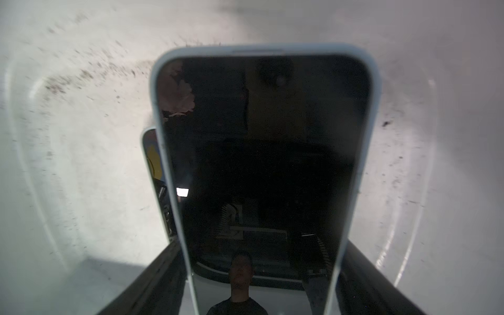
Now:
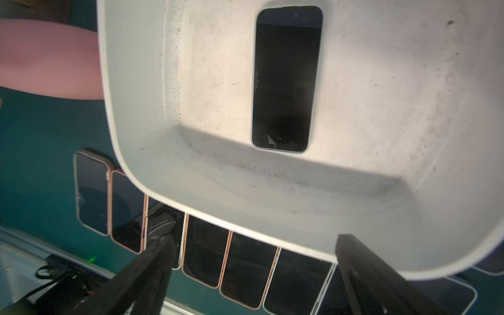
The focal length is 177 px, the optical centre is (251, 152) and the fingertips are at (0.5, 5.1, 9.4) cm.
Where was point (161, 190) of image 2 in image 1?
out of view
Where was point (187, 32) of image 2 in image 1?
[63, 155]
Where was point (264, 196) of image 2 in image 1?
out of view
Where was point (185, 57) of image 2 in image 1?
[70, 183]
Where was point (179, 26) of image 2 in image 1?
[49, 150]
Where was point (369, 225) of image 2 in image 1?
out of view
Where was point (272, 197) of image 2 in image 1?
out of view
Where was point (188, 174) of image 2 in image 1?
out of view
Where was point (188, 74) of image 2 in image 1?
[80, 202]
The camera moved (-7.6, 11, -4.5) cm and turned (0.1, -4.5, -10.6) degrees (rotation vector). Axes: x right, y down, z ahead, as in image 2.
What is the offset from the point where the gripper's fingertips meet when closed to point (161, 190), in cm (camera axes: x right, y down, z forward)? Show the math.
Same point in image 1: out of view, so can't triangulate
Depth ≈ 19.2 cm
Right of the camera ≈ -9.8 cm
Down from the camera ≈ 3.8 cm
From the fingertips = (right, down, depth) - fingertips = (-9.8, 3.8, 19.2) - (0.5, 5.1, 9.4) = (-10.3, -1.3, 9.8) cm
Between the fingers? no
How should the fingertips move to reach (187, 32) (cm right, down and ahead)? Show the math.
Same point in image 1: (63, 155)
Lens distortion: small
Without the rotation = (63, 155) rotated by (-0.1, 4.5, 10.6) degrees = (93, 124)
Parallax in x = 93 - 187 = -94 px
Pixels from centre = 93 - 251 = -158 px
Depth = (focal length · move right - pixels from centre · move ahead) / parallax = (177 · (-7.6) - (-158) · (-4.5)) / (-94) = (-1345.2 - 711) / (-94) = -2056.2 / (-94) = 21.9 cm
Right of the camera ≈ -7.9 cm
Down from the camera ≈ -13.8 cm
From the fingertips = (right, down, depth) - fingertips = (-7.9, -13.8, 21.9) - (0.5, 5.1, 9.4) = (-8.4, -18.9, 12.5) cm
Between the fingers? no
